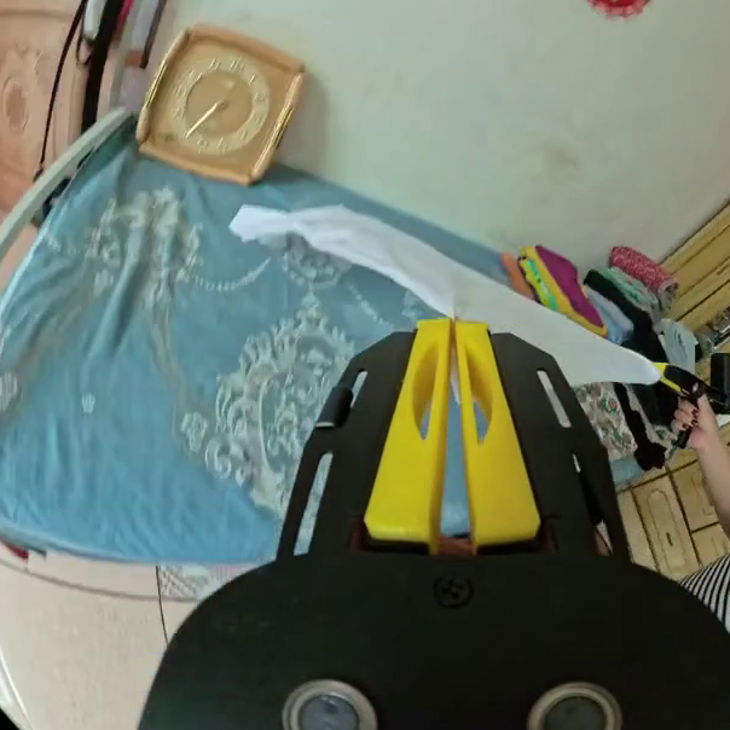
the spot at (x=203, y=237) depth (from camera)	74.6 centimeters
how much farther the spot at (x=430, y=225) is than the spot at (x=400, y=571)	121.4 centimeters
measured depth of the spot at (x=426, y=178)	111.1 centimeters
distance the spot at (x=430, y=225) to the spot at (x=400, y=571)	137.1 centimeters
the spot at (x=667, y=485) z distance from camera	146.8 centimeters
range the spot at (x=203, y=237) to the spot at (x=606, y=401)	143.7 centimeters
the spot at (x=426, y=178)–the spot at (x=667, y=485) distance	221.2 centimeters
